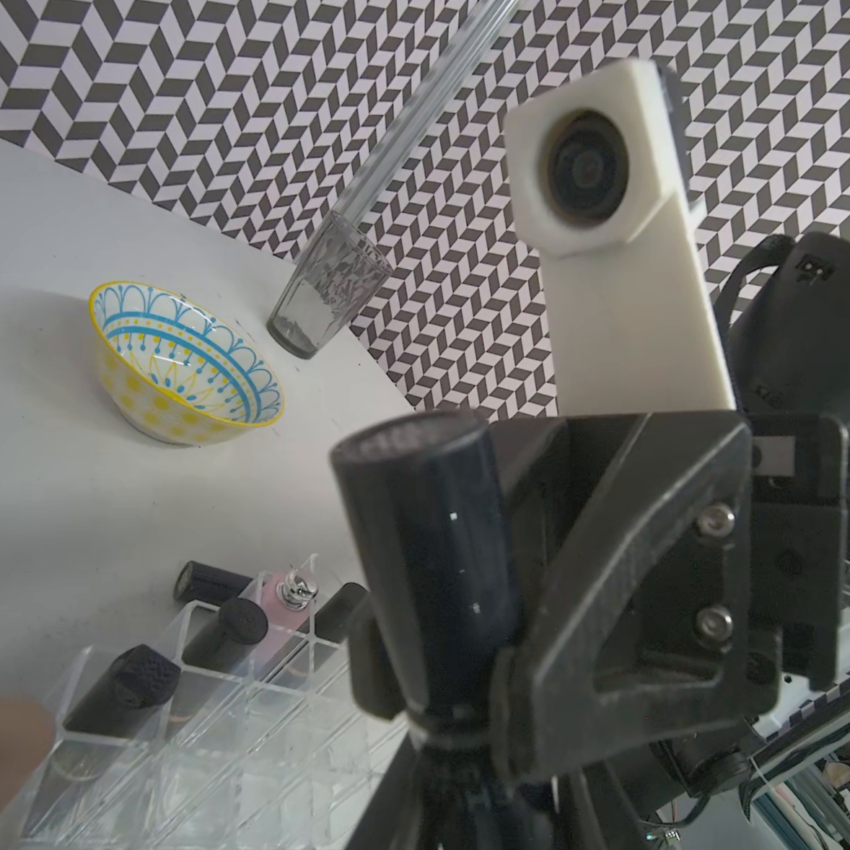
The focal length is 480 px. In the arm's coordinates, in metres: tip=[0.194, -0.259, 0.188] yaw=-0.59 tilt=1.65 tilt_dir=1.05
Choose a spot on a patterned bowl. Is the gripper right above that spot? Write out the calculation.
Patterned bowl: at (193, 385)
Where the gripper would land: (480, 733)
Offset right in the image ~ -0.160 m
Offset up in the image ~ 0.290 m
Image right, in the arm's axes = (cos(yaw), sin(yaw)) = (cos(-0.59), sin(-0.59)) = (0.831, -0.556)
Image up, in the arm's axes = (-sin(yaw), cos(yaw)) = (0.556, 0.831)
Move = offset right * image right + offset up * image up = -0.160 * (0.831, -0.556) + 0.290 * (0.556, 0.831) = (0.028, 0.330) m
New position = tip + move = (0.194, -0.259) + (0.028, 0.330) = (0.222, 0.071) m
Length of the move = sqrt(0.028**2 + 0.330**2) = 0.331 m
Lined up (within 0.02 m)? 0.331 >= 0.02, so no
